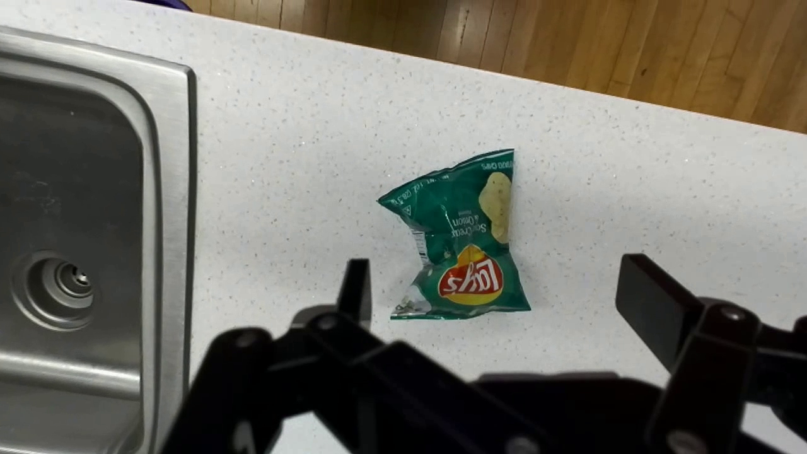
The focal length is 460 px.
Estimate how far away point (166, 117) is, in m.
0.40
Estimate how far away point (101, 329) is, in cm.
61.6
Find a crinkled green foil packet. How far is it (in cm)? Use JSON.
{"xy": [464, 236], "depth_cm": 37.6}
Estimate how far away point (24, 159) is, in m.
0.54
